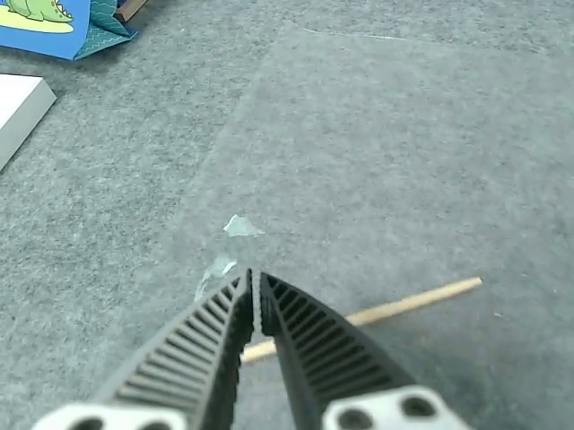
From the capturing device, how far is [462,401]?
0.18 m

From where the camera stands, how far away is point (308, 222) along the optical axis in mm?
246

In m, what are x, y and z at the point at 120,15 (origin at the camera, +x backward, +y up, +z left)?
(-0.378, 0.186, 0.153)

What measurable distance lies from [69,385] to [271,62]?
0.27 m

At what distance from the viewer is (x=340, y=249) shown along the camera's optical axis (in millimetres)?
234

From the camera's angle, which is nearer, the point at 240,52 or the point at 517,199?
the point at 517,199

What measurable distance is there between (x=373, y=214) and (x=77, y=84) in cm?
27.3

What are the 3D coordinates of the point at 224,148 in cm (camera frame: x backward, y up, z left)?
(-28.7, 4.8, 4.3)

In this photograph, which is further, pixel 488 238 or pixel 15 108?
pixel 15 108

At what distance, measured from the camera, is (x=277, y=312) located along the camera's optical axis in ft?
0.37

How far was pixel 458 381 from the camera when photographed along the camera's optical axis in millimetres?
190

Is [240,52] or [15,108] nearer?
[15,108]

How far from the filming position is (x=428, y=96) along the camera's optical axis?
11.63 inches

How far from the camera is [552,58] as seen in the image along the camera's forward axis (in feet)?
1.00

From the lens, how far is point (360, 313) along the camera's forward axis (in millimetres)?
212

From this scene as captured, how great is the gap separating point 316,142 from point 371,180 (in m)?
0.05

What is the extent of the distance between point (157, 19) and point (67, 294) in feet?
0.91
